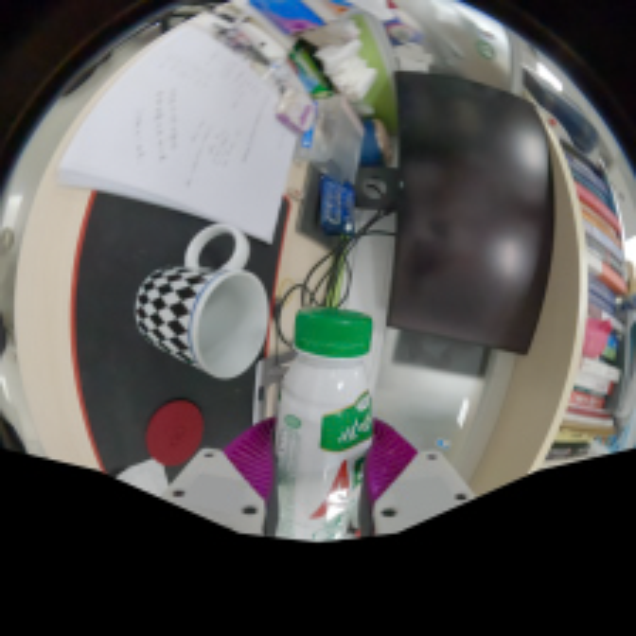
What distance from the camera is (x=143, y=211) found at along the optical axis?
0.151m

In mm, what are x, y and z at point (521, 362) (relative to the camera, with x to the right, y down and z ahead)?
(468, 106, 422)

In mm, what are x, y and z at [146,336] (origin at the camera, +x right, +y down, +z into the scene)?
(-143, 16, 167)

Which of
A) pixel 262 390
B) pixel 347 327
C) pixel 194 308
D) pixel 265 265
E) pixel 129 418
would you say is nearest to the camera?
pixel 347 327

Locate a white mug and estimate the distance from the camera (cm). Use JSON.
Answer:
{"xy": [200, 305], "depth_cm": 13.3}

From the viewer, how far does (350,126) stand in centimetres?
37.1

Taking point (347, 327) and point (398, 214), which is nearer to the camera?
point (347, 327)

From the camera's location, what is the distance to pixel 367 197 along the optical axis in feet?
1.588

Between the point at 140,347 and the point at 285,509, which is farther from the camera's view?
the point at 140,347

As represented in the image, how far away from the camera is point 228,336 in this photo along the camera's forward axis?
201 mm

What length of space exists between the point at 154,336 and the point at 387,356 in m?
0.494

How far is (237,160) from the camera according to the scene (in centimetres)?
22.2

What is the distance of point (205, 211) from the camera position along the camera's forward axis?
20.6cm

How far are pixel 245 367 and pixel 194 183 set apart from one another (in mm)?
172

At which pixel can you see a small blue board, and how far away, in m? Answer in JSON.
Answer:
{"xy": [336, 200], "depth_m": 0.427}

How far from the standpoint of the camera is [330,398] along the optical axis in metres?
0.095

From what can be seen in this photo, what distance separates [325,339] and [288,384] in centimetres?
2.7

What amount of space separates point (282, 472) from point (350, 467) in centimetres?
3.4

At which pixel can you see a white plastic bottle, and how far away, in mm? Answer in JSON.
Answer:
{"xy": [327, 427], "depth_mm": 94}

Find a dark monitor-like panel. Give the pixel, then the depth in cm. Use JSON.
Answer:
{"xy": [469, 228], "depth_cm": 37.6}

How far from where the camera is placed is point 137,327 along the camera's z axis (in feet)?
0.554
